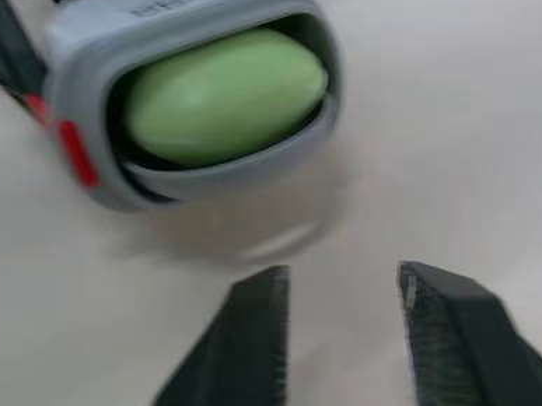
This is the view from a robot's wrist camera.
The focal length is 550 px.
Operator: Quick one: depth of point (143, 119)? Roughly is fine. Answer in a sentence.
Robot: The depth is 117 mm.
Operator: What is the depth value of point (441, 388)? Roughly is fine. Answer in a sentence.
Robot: Point (441, 388) sits about 73 mm away.
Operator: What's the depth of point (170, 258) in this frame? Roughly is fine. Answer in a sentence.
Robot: It's 140 mm away.
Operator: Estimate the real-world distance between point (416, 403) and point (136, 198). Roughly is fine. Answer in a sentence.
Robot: The distance is about 82 mm.
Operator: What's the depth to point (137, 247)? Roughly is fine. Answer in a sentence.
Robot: Point (137, 247) sits about 143 mm away.
